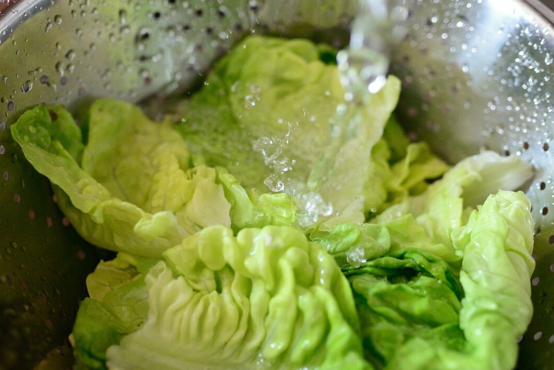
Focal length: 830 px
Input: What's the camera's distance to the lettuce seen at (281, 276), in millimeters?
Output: Around 293 mm.
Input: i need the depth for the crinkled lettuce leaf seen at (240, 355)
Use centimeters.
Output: Around 29 cm.
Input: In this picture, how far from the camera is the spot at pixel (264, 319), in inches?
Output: Around 12 in.
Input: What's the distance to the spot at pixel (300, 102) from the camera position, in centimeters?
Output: Around 39 cm.
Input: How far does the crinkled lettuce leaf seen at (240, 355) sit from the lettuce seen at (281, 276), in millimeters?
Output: Around 31 mm.
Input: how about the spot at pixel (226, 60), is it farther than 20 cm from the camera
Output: Yes.
